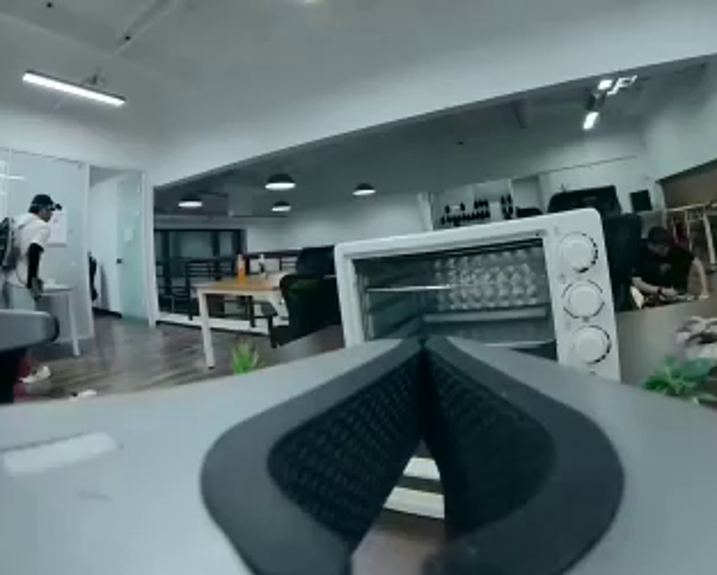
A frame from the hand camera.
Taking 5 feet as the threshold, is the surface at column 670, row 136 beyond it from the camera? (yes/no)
Yes
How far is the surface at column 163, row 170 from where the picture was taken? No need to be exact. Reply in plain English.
The depth is 16 feet.
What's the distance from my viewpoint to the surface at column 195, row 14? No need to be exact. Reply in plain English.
About 9 feet from the camera.
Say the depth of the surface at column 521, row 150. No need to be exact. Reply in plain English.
The camera is 13 feet from the surface at column 521, row 150.
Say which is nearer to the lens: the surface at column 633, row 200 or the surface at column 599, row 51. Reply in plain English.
The surface at column 599, row 51, by the look of it.
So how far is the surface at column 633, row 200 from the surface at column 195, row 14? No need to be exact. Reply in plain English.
About 18 feet.
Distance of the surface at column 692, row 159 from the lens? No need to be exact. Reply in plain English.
Its depth is about 9 feet.
